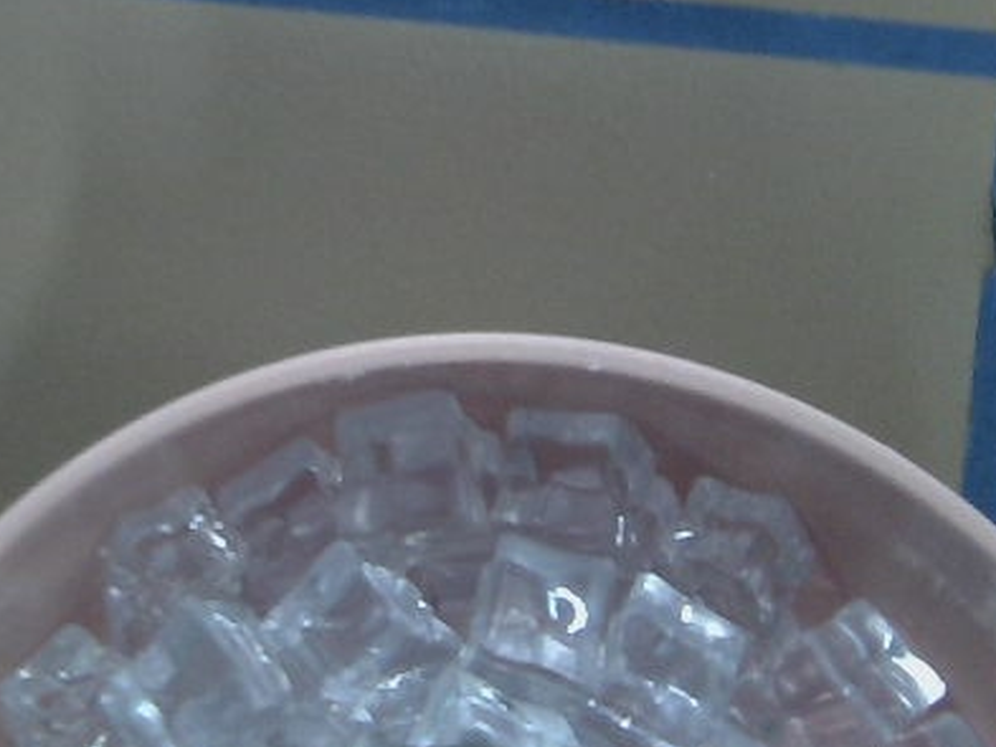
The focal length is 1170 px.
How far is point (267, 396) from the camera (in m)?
0.159
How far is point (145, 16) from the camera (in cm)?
25.8
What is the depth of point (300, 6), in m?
0.256
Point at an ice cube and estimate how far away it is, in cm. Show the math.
Location: (168, 553)
Edges: (108, 593), (230, 532)
Apparent size = sqrt((230 - 108)**2 + (593 - 532)**2) = 136 px
Actual size ~ 2.4 cm
Distance = focal length * actual size / apparent size = 1170 * 2.4 / 136 = 20.6 cm
